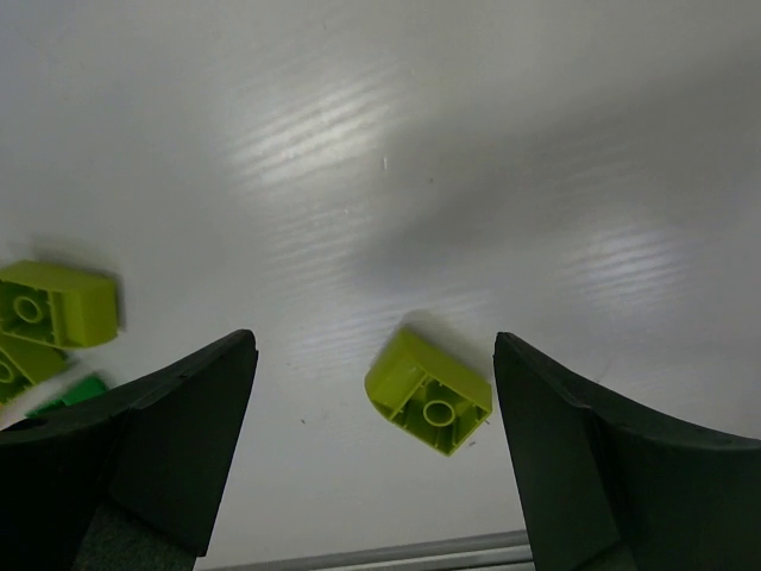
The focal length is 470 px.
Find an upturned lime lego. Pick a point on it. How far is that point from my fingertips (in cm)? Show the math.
Where the fingertips would meet: at (372, 342), depth: about 14.9 cm
Upturned lime lego: at (429, 391), depth: about 19.8 cm
Forward = object depth - fingertip depth = 19.8 - 14.9 = 4.9 cm
Right of the fingertips: about 2.2 cm
Down from the fingertips: about 2.8 cm
Distance = sqrt(forward^2 + right^2 + down^2) = sqrt(4.9^2 + 2.2^2 + 2.8^2) = 6.1 cm
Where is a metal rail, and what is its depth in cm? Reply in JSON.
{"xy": [392, 553], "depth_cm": 26.1}
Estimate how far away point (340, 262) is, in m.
0.198
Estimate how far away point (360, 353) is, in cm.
21.3
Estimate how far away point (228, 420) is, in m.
0.126
